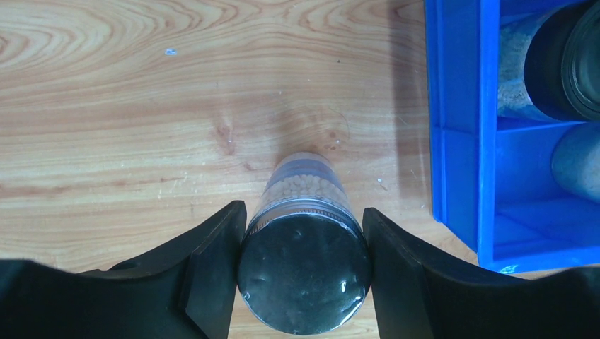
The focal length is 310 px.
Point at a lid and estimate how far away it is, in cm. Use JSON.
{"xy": [305, 261], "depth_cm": 11.4}
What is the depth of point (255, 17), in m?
0.239
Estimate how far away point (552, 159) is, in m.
0.262
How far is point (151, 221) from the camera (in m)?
0.277
